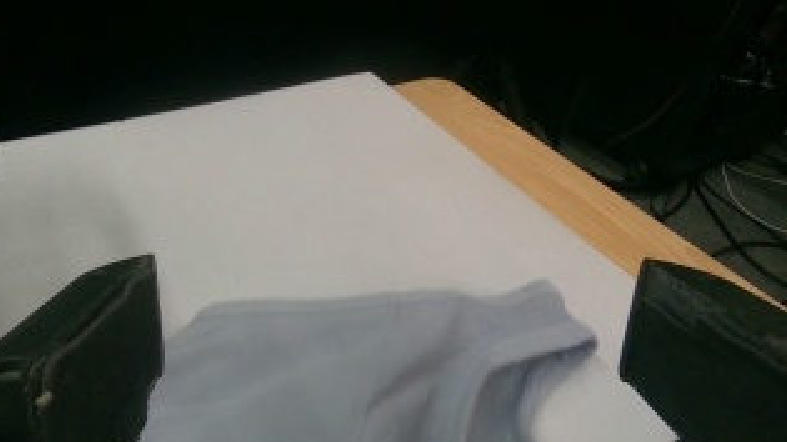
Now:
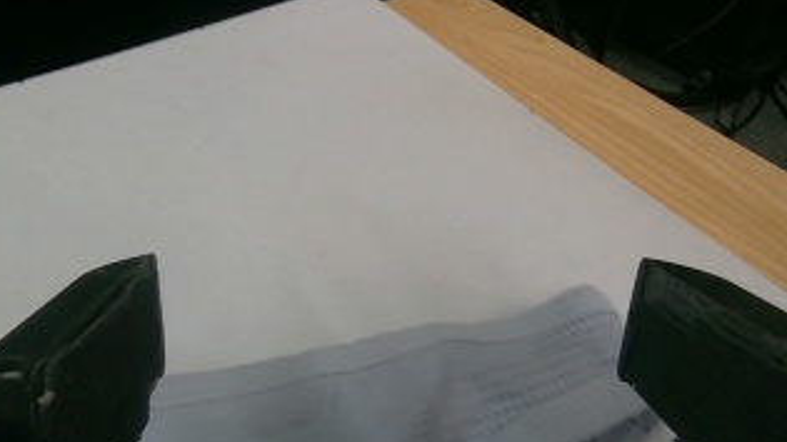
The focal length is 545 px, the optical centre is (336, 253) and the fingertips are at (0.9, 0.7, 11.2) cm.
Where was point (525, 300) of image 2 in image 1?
[493, 292]
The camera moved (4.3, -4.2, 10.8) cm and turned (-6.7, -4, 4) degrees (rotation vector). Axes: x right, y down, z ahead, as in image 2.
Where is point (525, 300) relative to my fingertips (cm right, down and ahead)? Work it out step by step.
Match in image 1: (493, 292)
Lens distortion: small
Corrected for the turn = (493, 292) rotated by (6.7, 4, -4) degrees = (535, 216)
Shift in y = 216 - 300 = -84 px
Pixels from centre = 216 - 253 = -37 px
Depth = (focal length * move down - pixels from centre * move ahead) / shift = (545 * (-4.2) - (-37) * 10.8) / (-84) = (-2289 - (-399.6)) / (-84) = -1889.4 / (-84) = 22.5 cm
Right of the camera = (x - centre x) * depth / focal length = (525 - 336) * 22.5 / 545 = 7.8 cm
Down from the camera = (y - centre y) * depth / focal length = (300 - 253) * 22.5 / 545 = 1.9 cm
From the fingertips = (right, down, depth) - fingertips = (7.8, 1.9, 22.5) - (0.9, 0.7, 11.2) = (6.9, 1.2, 11.3) cm
Would the fingertips close on that exact spot? no
